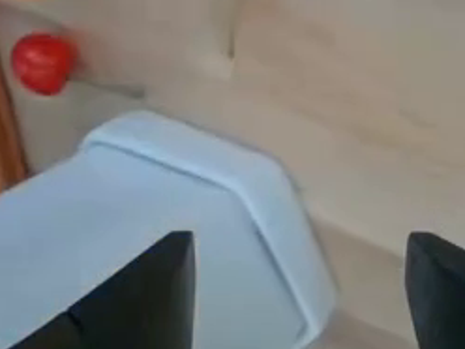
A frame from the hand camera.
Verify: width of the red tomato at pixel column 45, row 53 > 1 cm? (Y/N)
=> Y
